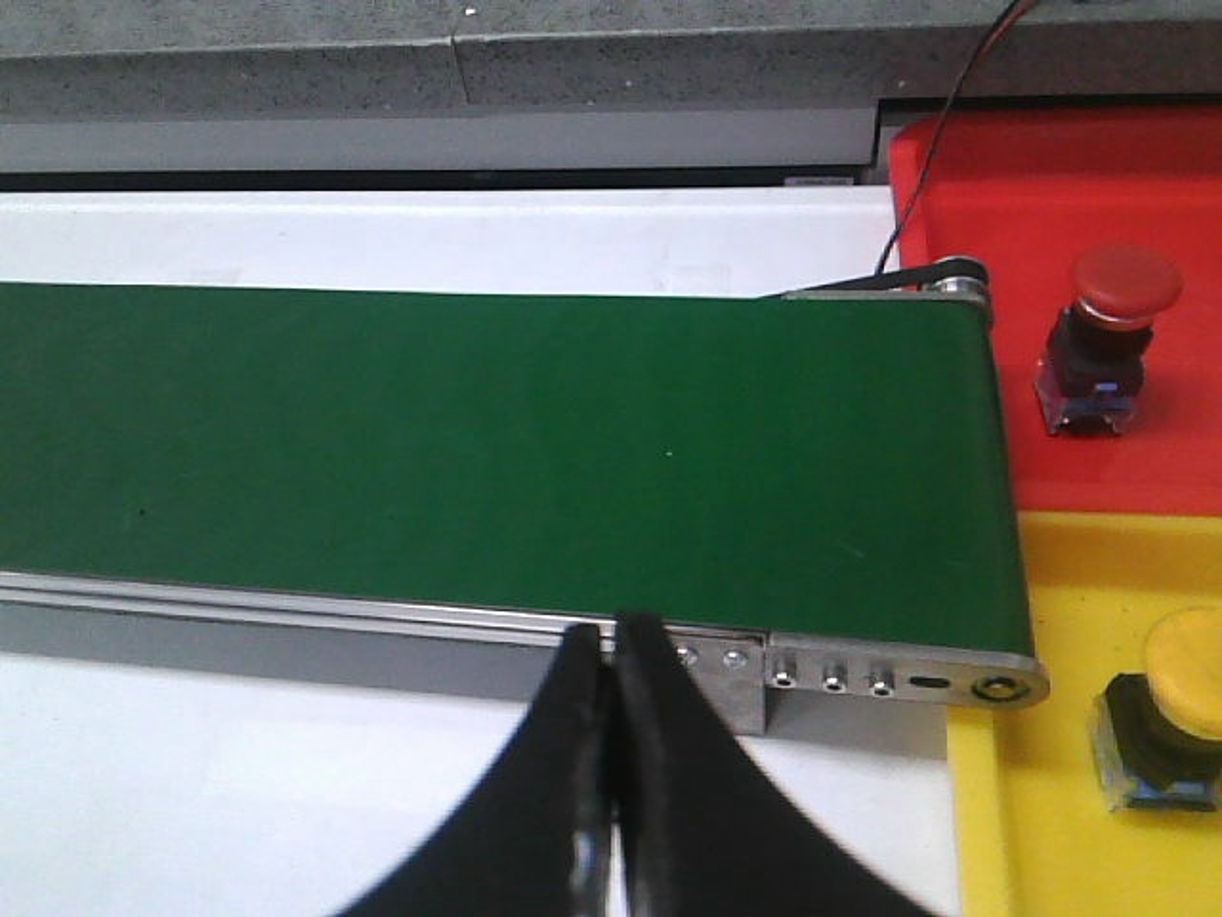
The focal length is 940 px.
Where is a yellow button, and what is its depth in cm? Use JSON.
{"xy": [1186, 640], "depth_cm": 26.0}
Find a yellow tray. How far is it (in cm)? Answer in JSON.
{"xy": [1045, 851], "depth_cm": 30.0}
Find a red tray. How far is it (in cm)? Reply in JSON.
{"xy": [1028, 190], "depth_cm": 50.4}
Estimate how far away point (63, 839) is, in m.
0.342
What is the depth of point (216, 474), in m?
0.352
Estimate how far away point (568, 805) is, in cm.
7.4
